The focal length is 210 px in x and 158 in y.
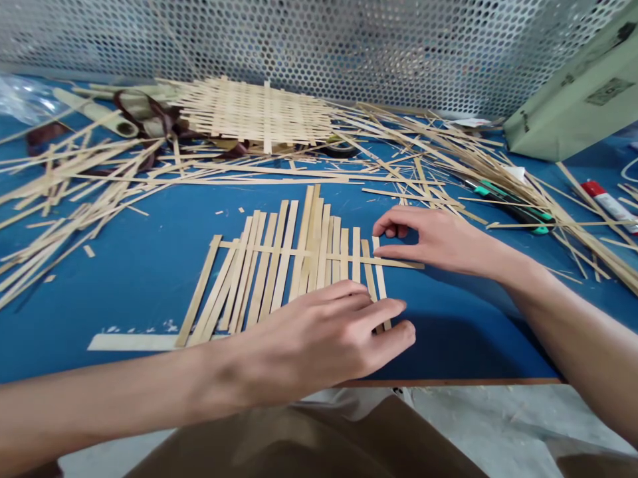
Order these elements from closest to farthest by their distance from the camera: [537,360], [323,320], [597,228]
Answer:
[323,320] < [537,360] < [597,228]

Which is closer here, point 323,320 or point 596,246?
point 323,320

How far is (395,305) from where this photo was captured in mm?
167

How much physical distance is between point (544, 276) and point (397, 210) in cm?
15.3

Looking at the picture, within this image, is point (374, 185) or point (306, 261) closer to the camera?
point (306, 261)

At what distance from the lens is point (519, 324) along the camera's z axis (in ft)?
0.724

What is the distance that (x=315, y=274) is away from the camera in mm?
242

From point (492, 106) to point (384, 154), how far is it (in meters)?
0.281

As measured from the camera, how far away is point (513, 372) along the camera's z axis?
20.3cm

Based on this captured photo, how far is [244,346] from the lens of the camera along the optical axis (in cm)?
14.9

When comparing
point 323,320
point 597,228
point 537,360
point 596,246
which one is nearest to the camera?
point 323,320

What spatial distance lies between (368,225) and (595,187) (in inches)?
16.61

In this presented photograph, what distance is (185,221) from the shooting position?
0.913ft

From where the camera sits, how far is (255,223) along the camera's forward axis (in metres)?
0.276

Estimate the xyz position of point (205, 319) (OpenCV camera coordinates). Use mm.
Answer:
(-112, 107, 219)

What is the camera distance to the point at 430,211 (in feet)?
0.702

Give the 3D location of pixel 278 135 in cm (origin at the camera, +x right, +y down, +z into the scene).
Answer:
(-5.8, -20.0, 31.2)

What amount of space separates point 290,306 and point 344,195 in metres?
0.220

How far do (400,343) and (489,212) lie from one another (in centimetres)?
30.0

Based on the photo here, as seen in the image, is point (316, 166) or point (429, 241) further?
point (316, 166)

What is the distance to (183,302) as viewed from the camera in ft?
0.747

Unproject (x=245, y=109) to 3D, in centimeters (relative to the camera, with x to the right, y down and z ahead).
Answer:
(-10.9, -26.1, 32.9)

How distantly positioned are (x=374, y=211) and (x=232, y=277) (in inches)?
8.40
